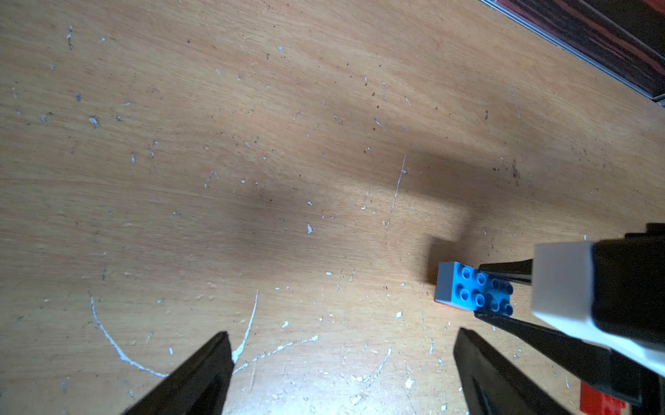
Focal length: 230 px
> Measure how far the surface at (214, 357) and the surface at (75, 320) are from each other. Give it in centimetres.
Approximately 13.0 centimetres.
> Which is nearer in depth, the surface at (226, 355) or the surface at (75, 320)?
The surface at (226, 355).
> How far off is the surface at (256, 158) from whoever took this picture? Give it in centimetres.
Approximately 19.6 centimetres.
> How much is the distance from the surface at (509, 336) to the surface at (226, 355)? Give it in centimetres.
Approximately 28.5 centimetres.
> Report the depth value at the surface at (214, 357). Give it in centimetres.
Approximately 8.4 centimetres.
